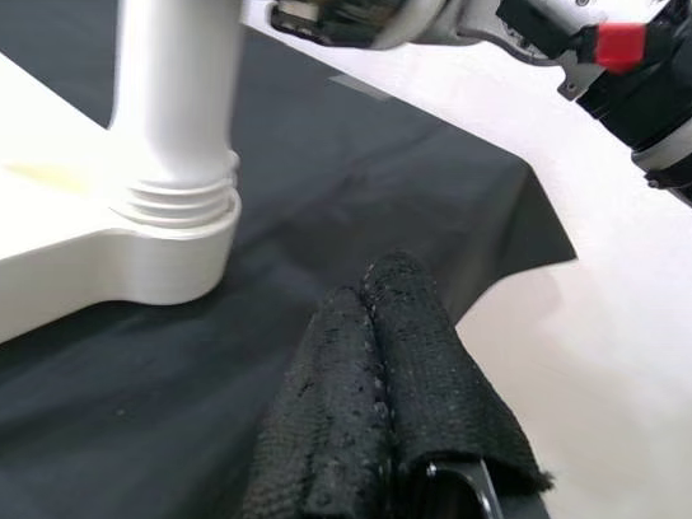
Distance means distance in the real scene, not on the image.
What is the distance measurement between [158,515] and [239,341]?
0.091m

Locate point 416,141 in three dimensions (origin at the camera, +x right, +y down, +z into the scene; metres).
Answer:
(0.072, -0.120, 0.531)

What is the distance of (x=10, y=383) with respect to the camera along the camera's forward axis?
0.683ft

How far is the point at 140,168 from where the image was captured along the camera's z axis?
23.1 centimetres

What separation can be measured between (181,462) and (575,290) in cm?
46.3

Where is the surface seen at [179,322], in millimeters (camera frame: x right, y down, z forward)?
(-84, 32, 259)

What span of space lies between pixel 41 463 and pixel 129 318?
3.07 inches

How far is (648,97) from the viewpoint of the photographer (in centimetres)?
21.7

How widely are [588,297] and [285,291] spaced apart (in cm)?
37.8

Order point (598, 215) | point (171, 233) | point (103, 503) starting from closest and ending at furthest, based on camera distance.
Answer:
point (103, 503)
point (171, 233)
point (598, 215)

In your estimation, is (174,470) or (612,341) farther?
(612,341)

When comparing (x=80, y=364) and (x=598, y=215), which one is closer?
(x=80, y=364)

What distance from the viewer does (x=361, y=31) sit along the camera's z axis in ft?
0.702

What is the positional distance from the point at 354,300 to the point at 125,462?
16.4cm

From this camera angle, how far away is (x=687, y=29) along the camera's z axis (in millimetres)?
205

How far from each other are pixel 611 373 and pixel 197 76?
1.745 ft

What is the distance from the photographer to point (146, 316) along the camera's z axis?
25.6 centimetres

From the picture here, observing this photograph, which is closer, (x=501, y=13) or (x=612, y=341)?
(x=501, y=13)

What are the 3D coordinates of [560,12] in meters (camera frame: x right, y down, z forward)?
(0.085, -0.099, 0.208)

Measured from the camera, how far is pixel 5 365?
213 millimetres

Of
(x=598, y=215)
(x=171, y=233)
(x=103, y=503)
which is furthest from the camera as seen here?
(x=598, y=215)

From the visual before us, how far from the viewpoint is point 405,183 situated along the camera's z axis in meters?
0.454

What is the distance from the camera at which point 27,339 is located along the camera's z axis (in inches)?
8.87
